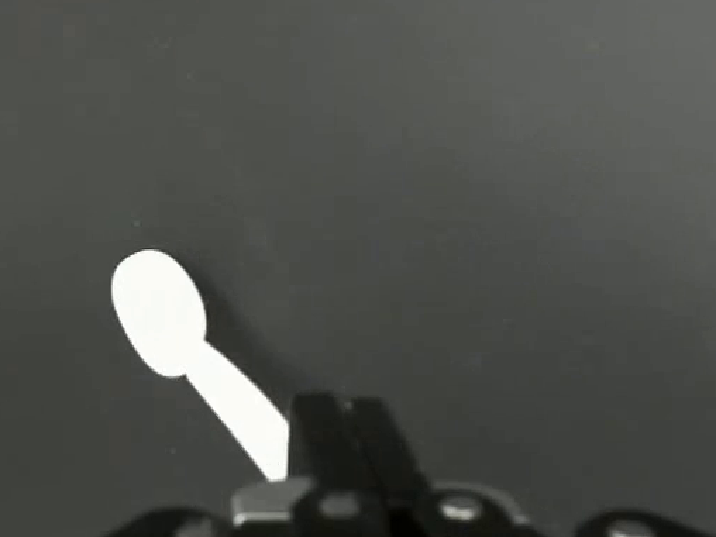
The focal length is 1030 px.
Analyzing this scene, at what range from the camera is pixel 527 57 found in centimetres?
24.5

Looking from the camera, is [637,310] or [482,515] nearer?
[482,515]

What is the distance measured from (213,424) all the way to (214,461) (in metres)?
0.011

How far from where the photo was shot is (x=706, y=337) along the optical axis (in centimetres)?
23.8

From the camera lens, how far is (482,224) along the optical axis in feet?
0.829

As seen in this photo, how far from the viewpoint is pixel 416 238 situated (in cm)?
25.9

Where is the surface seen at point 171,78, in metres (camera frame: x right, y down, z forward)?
(-0.050, -0.051, 0.278)

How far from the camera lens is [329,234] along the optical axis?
26.7 centimetres

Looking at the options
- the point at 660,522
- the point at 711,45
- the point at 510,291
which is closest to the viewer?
the point at 660,522

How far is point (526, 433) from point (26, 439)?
15.5cm

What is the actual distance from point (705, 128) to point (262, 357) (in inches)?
4.61

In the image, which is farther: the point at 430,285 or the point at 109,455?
the point at 109,455

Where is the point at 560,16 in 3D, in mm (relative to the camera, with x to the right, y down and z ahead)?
(42, -54, 241)

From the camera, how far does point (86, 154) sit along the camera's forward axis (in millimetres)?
291

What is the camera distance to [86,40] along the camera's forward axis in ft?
0.940

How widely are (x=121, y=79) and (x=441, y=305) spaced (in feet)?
0.353

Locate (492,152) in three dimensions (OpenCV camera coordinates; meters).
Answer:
(0.030, -0.026, 0.250)

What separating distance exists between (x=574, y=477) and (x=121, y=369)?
127mm

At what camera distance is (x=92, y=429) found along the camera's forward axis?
303mm

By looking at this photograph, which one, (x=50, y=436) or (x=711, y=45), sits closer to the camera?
(x=711, y=45)

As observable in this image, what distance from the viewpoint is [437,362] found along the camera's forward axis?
26.1 centimetres

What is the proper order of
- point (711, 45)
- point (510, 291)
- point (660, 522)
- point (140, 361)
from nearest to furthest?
point (660, 522) → point (711, 45) → point (510, 291) → point (140, 361)

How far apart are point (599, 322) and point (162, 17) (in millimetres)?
135
